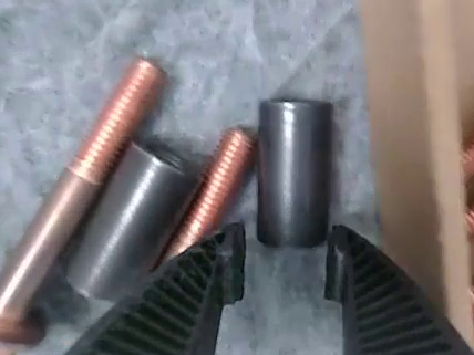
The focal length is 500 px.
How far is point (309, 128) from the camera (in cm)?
12.2
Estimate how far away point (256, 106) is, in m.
0.14
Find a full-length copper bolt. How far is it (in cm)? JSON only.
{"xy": [52, 237], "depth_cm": 11.9}
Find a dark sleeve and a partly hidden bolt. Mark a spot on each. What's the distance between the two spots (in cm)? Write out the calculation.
Dark sleeve: pixel (295, 173), depth ≈ 12.3 cm
Partly hidden bolt: pixel (212, 191), depth ≈ 12.8 cm
Difference in the image plane ≈ 2.2 cm
Depth difference = 12.8 - 12.3 = 0.5 cm
Straight-line distance = sqrt(difference in the image plane^2 + depth difference^2) = sqrt(2.2^2 + 0.5^2) = 2.3 cm
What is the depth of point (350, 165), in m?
0.14
